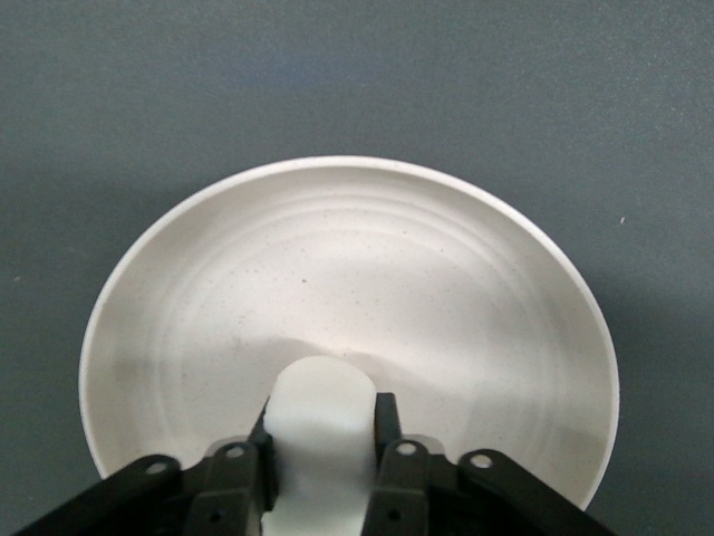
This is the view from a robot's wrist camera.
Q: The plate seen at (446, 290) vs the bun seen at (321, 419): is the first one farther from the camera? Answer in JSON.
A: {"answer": true}
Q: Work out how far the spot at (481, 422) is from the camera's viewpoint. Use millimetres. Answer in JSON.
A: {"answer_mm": 181}
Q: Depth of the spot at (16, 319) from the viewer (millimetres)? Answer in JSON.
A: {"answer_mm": 180}
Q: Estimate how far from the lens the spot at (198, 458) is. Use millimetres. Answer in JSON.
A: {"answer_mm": 191}
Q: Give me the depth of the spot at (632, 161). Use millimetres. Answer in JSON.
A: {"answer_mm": 154}
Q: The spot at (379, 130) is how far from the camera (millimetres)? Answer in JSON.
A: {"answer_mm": 153}
